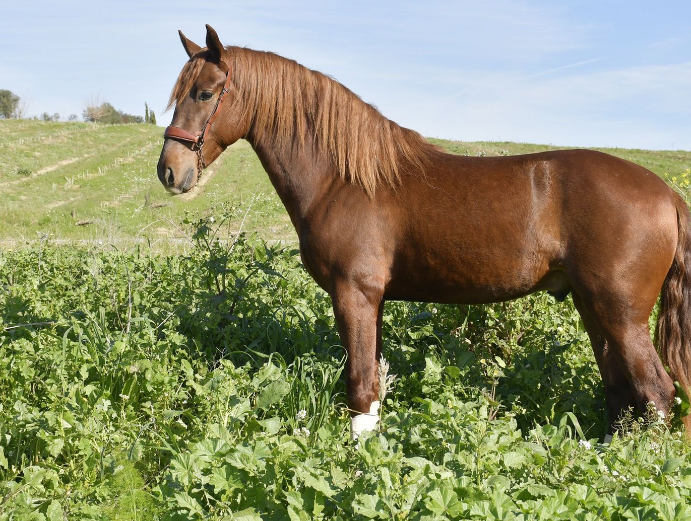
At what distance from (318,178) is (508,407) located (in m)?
1.92

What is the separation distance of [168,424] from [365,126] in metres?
2.08

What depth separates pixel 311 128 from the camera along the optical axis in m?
4.45

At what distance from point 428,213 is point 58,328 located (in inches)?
108

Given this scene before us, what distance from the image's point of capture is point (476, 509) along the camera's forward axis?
230cm

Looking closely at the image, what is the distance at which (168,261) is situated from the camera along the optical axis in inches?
246

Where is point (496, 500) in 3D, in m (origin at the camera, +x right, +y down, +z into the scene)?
(0.50, 0.80, 2.33)

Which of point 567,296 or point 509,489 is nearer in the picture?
point 509,489

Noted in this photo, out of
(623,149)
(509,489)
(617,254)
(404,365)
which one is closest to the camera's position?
(509,489)

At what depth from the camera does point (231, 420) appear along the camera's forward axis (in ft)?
12.0

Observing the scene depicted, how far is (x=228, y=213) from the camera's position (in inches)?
210

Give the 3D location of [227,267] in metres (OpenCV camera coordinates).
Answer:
(-0.89, 0.05, 5.39)

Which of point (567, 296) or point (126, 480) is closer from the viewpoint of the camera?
point (126, 480)

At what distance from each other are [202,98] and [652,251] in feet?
9.16

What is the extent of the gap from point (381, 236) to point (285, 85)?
1168 mm

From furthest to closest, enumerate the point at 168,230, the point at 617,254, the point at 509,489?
1. the point at 168,230
2. the point at 617,254
3. the point at 509,489

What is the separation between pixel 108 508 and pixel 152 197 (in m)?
20.6

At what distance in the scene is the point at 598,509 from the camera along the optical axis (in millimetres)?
2421

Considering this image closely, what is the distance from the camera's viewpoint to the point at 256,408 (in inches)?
153

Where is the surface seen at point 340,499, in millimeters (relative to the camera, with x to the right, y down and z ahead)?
(-14, 828, 2445)

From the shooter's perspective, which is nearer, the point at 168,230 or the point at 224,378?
the point at 224,378

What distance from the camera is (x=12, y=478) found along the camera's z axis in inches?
145

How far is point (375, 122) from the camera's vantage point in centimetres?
441
